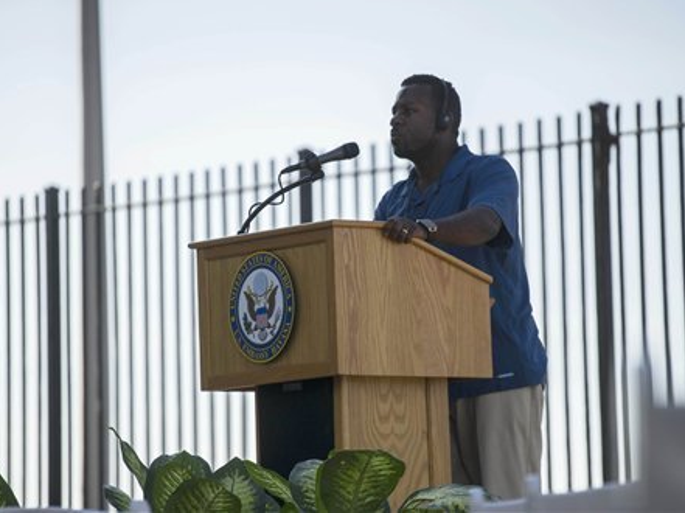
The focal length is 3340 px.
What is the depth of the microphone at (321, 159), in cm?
974.3
